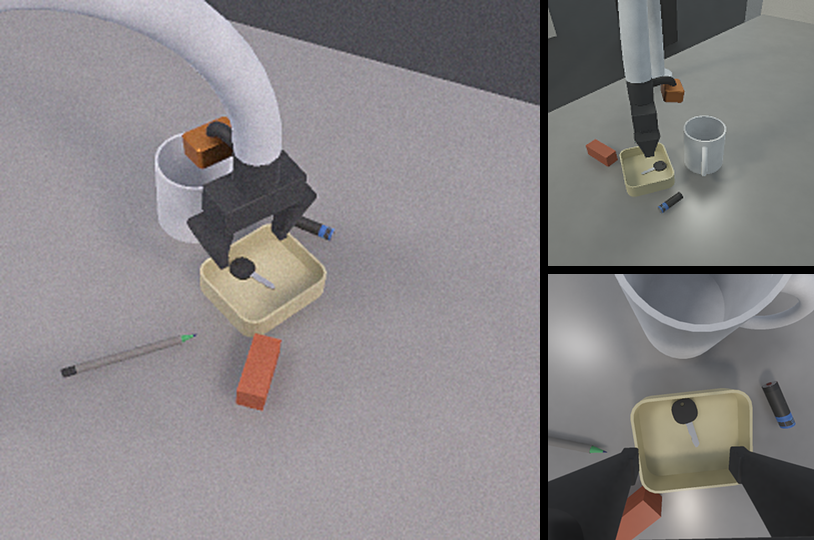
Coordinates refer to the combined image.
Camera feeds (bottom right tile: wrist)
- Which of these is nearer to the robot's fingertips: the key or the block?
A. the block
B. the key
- B. the key
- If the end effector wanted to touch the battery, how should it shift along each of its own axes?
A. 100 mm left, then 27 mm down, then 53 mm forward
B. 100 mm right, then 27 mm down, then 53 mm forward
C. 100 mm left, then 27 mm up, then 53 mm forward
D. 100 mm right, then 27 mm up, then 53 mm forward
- D. 100 mm right, then 27 mm up, then 53 mm forward
